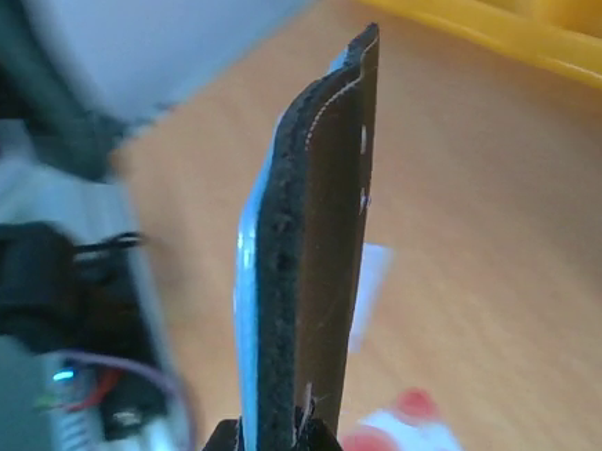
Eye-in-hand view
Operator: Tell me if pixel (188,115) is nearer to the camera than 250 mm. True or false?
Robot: false
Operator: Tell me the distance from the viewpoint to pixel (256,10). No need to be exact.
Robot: approx. 65 cm
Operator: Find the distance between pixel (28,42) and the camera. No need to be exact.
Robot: approx. 14 cm
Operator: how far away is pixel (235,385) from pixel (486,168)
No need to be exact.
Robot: approx. 25 cm
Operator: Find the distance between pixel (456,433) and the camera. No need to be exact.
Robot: approx. 33 cm
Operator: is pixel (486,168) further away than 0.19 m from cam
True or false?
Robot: true
